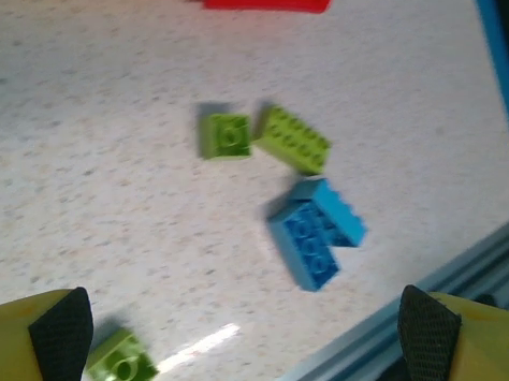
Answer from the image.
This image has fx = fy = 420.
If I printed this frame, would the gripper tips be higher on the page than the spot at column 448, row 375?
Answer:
Yes.
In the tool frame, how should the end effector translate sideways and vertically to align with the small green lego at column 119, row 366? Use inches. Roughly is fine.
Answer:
Move the gripper 3 inches left and 6 inches down.
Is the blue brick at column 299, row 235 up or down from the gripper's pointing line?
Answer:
For pointing at the blue brick at column 299, row 235, the required vertical shift in the end effector's frame is down.
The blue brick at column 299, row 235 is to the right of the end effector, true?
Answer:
Yes
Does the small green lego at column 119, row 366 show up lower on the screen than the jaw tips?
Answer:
Yes.
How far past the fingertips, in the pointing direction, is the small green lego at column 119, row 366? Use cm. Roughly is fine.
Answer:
About 9 centimetres, forward only.
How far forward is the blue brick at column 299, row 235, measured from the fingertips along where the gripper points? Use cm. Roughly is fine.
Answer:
Estimated 19 centimetres.
